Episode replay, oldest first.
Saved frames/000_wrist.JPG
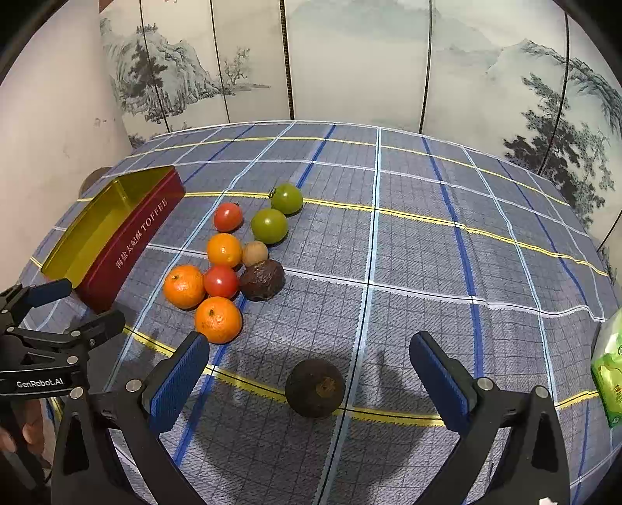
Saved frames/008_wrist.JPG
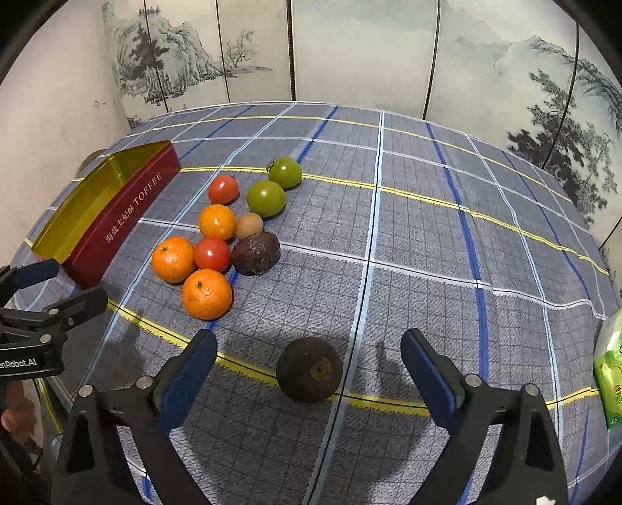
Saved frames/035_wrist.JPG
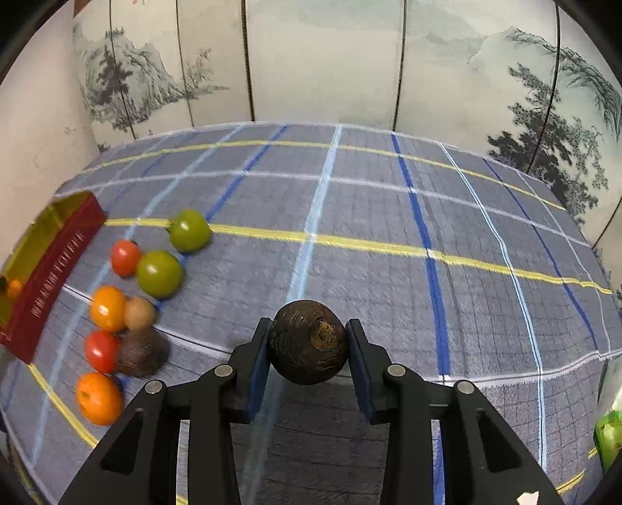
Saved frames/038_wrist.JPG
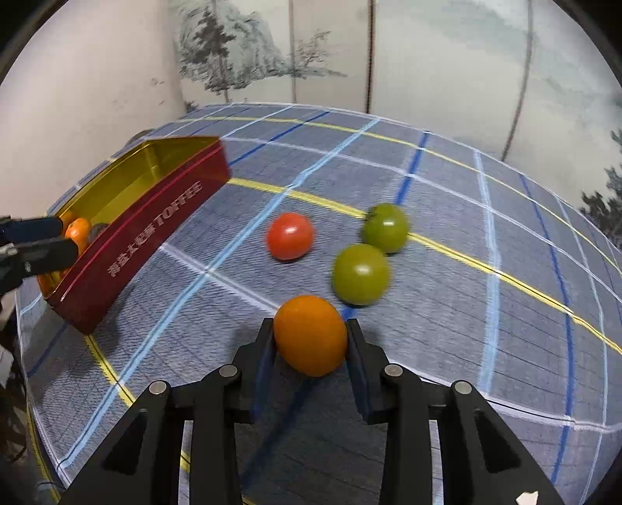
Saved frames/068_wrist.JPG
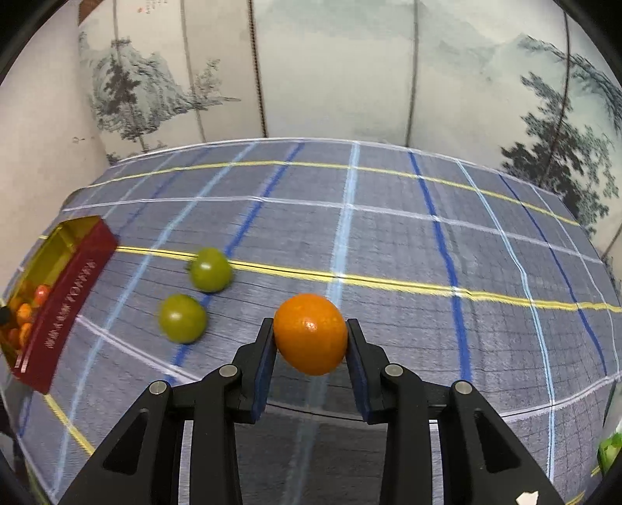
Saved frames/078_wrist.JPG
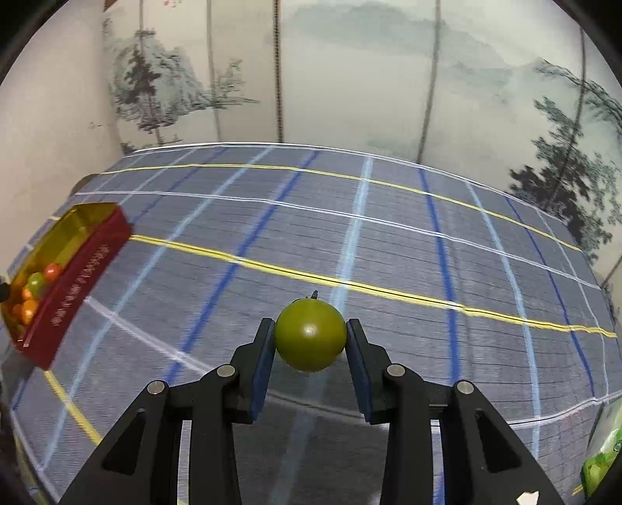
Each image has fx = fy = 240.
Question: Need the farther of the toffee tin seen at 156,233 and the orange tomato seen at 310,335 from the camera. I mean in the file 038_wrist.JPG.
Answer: toffee tin

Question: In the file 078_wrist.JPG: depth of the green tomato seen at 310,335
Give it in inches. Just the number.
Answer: 3.9

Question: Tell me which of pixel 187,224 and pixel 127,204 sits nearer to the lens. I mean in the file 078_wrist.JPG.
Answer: pixel 187,224

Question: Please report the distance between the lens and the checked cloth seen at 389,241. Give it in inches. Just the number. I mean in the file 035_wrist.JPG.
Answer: 7.9

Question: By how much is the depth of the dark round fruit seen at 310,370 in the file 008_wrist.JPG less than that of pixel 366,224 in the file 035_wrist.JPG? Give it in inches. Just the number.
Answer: 3.7

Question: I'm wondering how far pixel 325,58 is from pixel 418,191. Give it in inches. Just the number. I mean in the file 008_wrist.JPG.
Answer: 28.5

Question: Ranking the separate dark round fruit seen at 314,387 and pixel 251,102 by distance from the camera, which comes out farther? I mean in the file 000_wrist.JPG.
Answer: pixel 251,102

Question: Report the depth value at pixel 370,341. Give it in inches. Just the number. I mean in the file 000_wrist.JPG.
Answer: 6.9

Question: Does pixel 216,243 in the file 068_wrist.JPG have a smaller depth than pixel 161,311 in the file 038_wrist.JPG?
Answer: no

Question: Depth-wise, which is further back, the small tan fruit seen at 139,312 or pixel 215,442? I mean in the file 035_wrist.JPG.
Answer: small tan fruit seen at 139,312

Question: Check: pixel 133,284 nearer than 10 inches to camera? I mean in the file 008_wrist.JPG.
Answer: yes

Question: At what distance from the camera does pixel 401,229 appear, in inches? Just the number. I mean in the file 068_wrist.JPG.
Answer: 9.3

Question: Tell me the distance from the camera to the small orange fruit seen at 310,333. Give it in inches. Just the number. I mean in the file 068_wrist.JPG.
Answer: 3.9

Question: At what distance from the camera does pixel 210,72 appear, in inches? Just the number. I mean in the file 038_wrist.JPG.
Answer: 40.2

